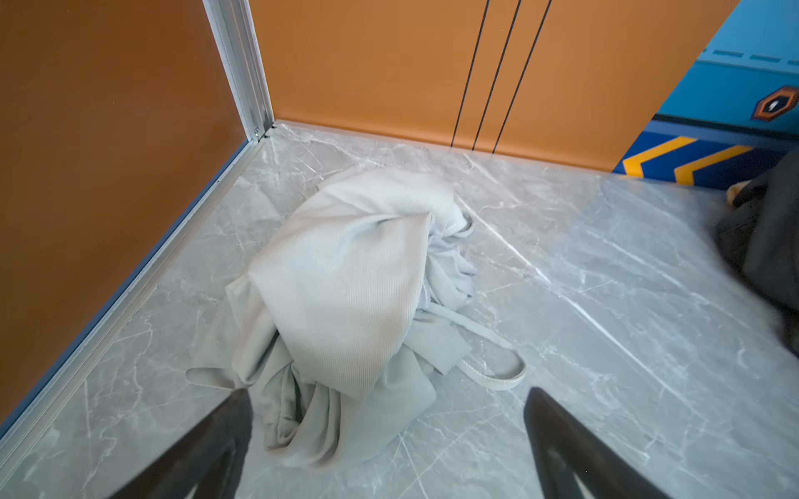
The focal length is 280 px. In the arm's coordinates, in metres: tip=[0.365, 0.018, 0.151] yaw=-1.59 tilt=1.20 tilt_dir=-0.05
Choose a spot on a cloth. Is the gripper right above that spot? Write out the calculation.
Cloth: at (346, 293)
Where the gripper would land: (372, 462)
Error right in the picture ≈ -0.022 m
Error up in the picture ≈ 0.071 m
Picture right, in the arm's axes = (cos(yaw), sin(yaw)) = (cos(-1.59), sin(-1.59)) = (-0.019, -1.000)
Picture up, in the arm's axes = (-sin(yaw), cos(yaw)) = (1.000, -0.019)
Move = error right · picture right + error up · picture up = -0.022 · (-0.019, -1.000) + 0.071 · (1.000, -0.019) = (0.071, 0.021) m
Target = tip + move = (0.365, 0.018) + (0.071, 0.021) = (0.436, 0.039) m
Length of the move = √(0.071² + 0.021²) = 0.074 m
Lined up (within 0.02 m)? 0.074 ≥ 0.02, so no
